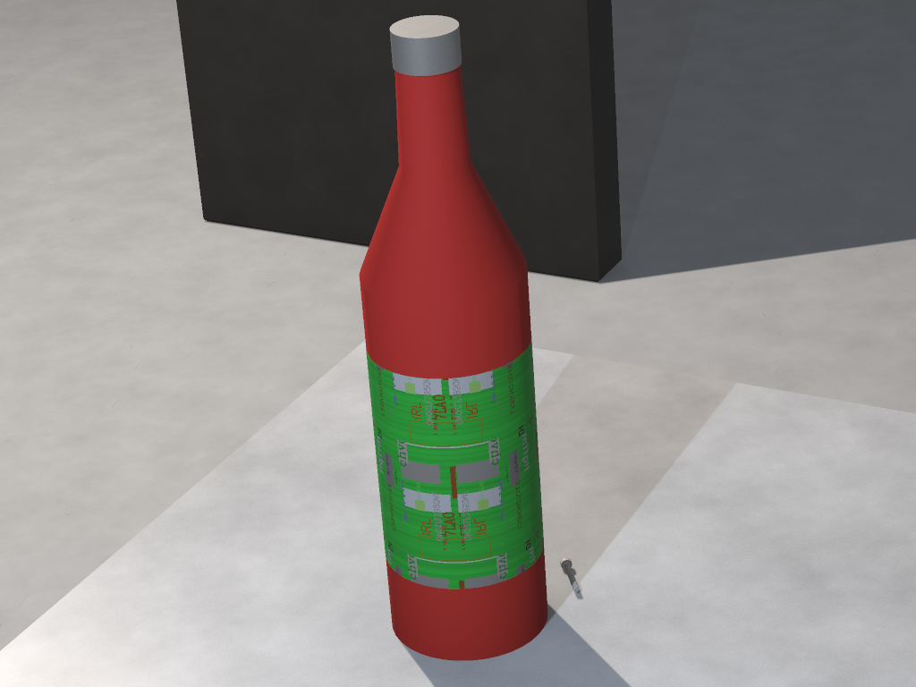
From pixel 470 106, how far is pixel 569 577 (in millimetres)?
1749

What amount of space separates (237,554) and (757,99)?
2.31m

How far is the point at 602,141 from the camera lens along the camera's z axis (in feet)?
9.35

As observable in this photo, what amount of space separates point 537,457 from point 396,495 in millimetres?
68

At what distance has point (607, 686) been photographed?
1.10 meters

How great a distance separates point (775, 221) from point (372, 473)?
181.2 cm

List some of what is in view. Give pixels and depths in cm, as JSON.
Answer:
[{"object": "bottle", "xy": [451, 378], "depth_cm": 106.3}]

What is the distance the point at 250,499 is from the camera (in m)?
1.28

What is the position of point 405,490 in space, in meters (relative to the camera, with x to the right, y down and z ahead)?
(-0.024, 0.067, 1.098)

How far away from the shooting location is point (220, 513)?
1270 millimetres

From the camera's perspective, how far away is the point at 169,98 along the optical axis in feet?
11.78

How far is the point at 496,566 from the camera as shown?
111.1 cm

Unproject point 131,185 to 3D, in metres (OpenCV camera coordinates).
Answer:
(-0.449, -0.217, 3.292)

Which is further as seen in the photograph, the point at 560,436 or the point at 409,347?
the point at 560,436

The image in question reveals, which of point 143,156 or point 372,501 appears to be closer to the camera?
point 372,501

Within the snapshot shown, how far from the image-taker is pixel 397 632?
1.15 m

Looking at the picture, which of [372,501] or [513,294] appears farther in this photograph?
[372,501]

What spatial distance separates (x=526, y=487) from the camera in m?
1.11
